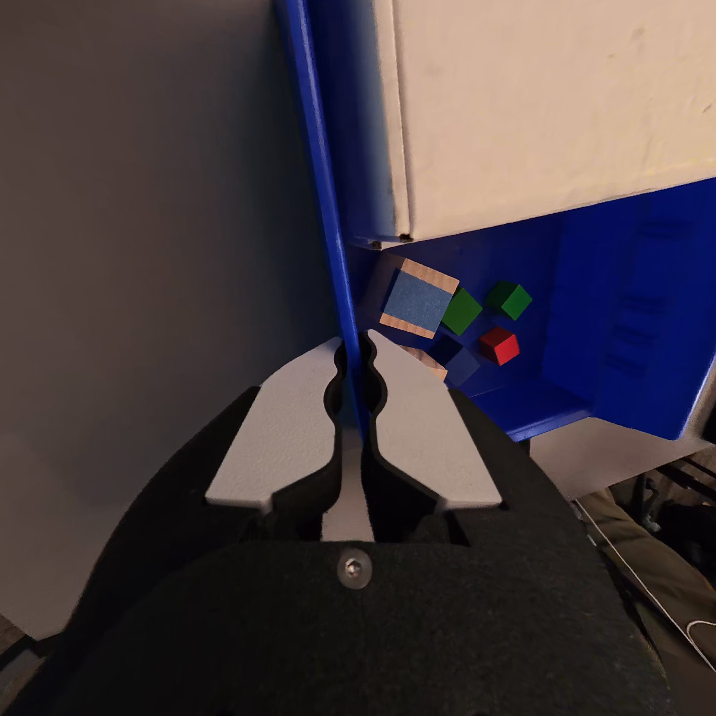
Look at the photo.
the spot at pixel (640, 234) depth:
18.7 centimetres
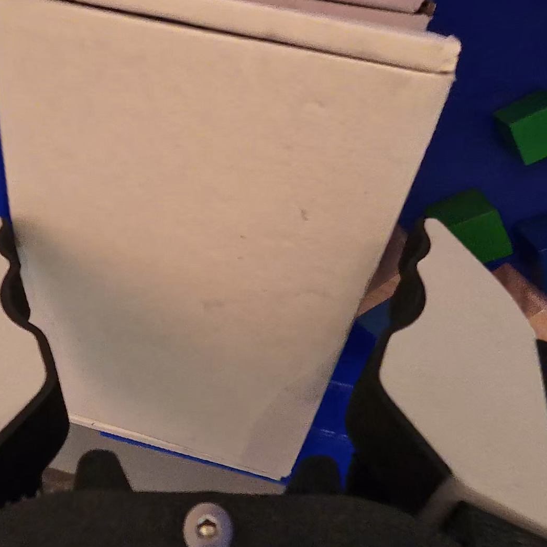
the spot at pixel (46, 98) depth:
9.3 centimetres
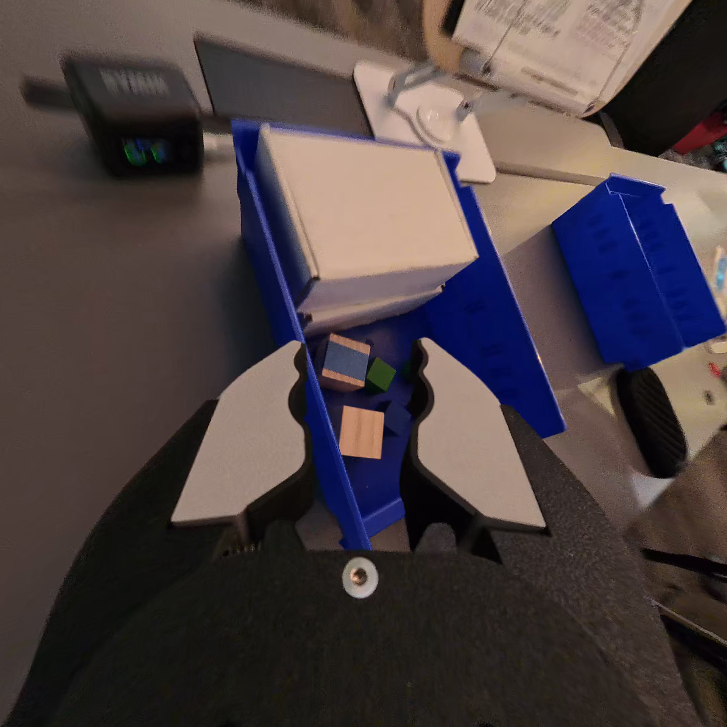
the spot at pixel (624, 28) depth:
32.1 centimetres
